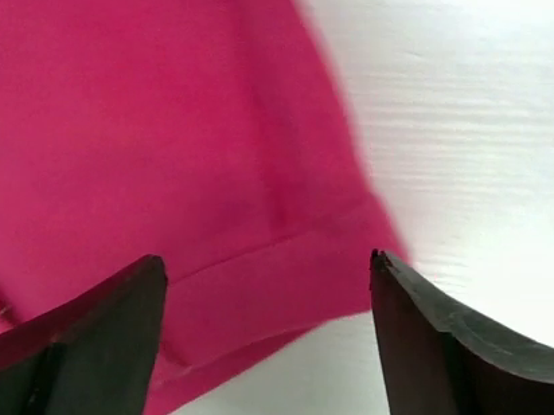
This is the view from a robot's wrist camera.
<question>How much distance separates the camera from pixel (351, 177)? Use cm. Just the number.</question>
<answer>21.8</answer>
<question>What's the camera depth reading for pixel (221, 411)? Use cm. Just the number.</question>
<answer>26.1</answer>
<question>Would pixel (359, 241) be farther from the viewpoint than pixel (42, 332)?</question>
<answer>Yes</answer>
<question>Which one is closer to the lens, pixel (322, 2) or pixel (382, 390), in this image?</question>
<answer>pixel (322, 2)</answer>
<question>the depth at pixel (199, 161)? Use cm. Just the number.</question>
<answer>22.8</answer>
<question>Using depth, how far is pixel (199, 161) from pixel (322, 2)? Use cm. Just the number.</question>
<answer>8.2</answer>
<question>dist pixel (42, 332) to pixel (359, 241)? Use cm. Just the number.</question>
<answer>15.1</answer>
